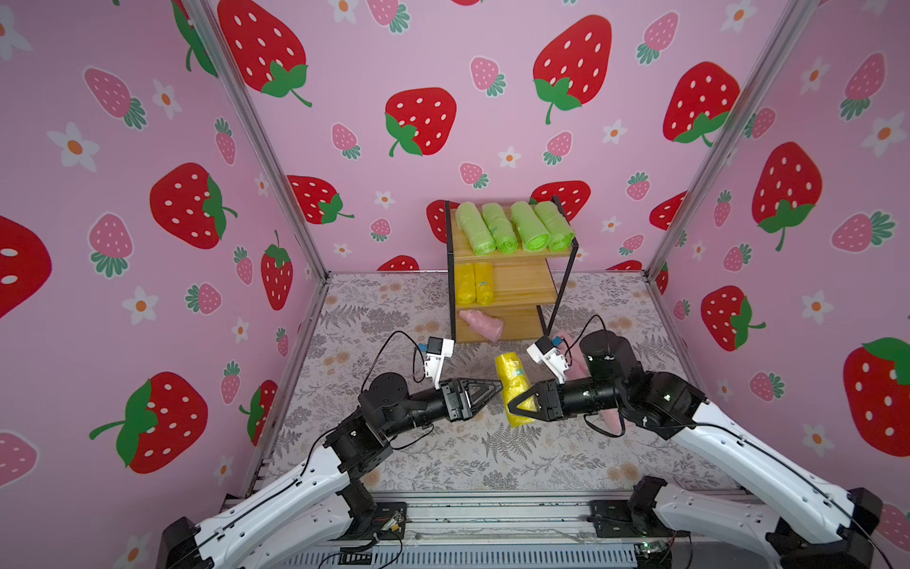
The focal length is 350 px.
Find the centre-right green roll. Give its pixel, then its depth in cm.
(559, 234), 77.5 cm
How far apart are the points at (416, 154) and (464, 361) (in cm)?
59.2
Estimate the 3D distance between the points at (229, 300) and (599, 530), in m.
0.951
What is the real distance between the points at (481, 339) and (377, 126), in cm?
63.7
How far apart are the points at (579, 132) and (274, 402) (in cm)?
110.6
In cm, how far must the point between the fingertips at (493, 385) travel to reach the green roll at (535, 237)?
35.1
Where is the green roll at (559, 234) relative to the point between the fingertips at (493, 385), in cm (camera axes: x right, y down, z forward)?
15.8, -30.6, 14.2
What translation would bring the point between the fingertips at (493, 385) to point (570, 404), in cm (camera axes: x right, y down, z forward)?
12.2, 1.7, -6.3
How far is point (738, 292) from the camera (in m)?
0.864
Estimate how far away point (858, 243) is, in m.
0.596
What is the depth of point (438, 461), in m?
0.839
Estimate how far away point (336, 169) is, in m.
0.946
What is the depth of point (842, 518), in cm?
39.1
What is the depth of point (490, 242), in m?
0.774
